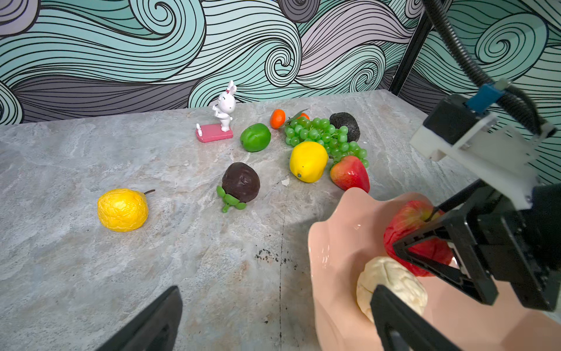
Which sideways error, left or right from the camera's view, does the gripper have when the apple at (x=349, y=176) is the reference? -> left
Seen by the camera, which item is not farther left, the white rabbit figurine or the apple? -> the apple
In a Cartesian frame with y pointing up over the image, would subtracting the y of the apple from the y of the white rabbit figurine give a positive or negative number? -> positive
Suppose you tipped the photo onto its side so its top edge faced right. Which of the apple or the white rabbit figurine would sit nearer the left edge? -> the apple
